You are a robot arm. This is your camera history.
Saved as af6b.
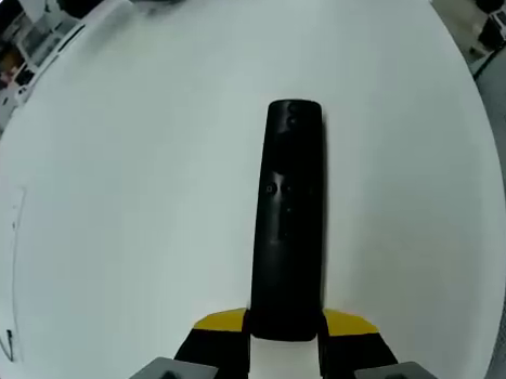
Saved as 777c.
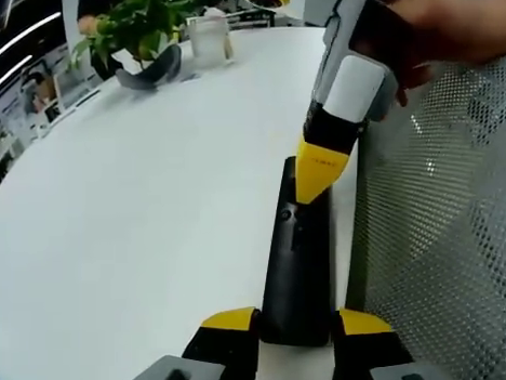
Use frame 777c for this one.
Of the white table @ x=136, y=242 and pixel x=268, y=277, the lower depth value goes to pixel x=268, y=277.
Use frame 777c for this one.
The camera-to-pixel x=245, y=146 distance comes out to twenty-five centimetres.
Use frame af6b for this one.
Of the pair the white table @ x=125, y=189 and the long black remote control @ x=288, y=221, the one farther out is the white table.
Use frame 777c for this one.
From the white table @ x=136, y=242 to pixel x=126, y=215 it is four centimetres.
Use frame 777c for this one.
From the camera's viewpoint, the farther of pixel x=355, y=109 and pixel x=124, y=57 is pixel x=124, y=57.
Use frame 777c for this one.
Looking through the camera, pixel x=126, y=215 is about twenty-one centimetres away.
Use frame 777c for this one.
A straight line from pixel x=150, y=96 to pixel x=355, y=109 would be forty-nine centimetres long.
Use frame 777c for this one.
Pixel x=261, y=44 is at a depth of sixty-nine centimetres.
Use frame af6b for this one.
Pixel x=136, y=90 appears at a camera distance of twenty-two centimetres.
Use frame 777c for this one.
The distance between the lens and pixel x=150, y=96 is forty-five centimetres.
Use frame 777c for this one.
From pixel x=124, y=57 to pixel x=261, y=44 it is forty-six centimetres.
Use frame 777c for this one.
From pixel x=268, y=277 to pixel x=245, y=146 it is sixteen centimetres.
